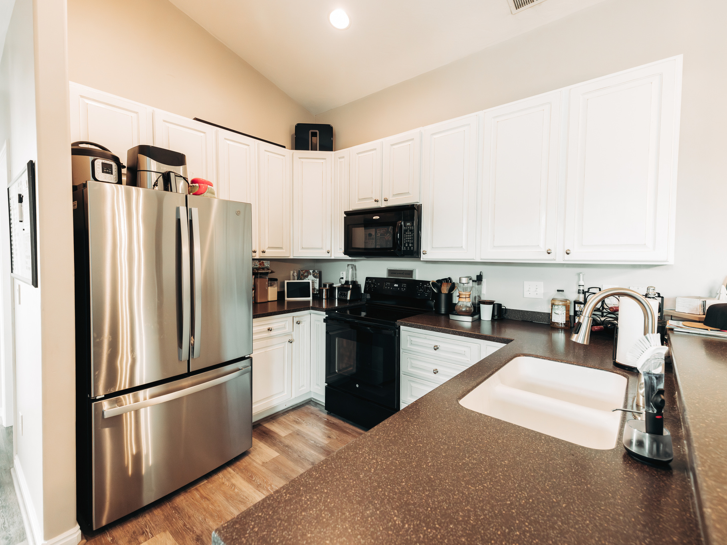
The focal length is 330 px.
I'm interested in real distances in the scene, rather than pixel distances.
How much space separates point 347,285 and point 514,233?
62.8 inches

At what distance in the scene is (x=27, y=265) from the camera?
5.08 feet

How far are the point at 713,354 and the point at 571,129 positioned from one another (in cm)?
134

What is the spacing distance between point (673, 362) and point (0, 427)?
13.8 feet

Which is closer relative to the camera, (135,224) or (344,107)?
(135,224)

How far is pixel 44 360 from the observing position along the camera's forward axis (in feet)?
4.51

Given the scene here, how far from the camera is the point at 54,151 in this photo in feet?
4.55

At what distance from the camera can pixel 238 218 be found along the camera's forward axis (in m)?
2.04

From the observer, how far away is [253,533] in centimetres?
51

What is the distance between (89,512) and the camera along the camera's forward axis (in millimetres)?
1547

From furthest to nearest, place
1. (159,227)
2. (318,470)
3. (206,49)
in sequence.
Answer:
(206,49)
(159,227)
(318,470)

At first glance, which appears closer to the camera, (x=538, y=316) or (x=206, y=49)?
(x=538, y=316)

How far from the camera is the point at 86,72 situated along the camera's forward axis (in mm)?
2144

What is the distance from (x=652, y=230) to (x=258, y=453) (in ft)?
8.83

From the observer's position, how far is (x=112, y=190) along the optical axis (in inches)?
59.4

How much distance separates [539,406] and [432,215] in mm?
1580

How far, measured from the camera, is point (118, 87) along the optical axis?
2295 mm

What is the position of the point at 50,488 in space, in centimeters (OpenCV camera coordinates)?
(-138, 95, 141)

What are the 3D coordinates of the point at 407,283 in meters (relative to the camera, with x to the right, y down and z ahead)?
(0.39, 0.10, 2.88)

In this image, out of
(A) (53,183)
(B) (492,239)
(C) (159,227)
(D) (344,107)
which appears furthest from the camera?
(D) (344,107)

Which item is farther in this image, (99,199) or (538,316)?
(538,316)

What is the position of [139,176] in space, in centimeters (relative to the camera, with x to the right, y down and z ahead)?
(-130, -55, 186)

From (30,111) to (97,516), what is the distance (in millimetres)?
1909
